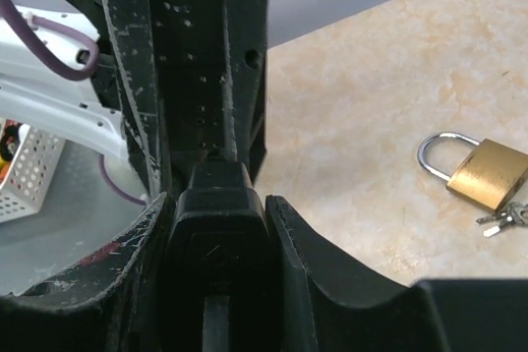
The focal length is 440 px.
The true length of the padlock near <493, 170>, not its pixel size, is 10.5 cm.
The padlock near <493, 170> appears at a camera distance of 40.7 cm.
